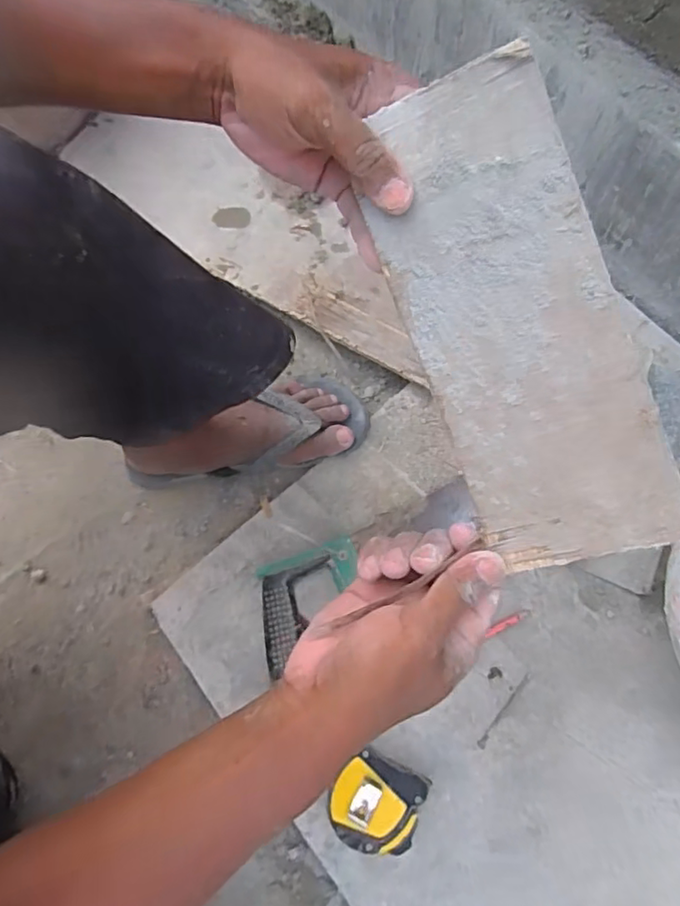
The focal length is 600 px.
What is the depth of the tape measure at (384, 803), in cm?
49.7
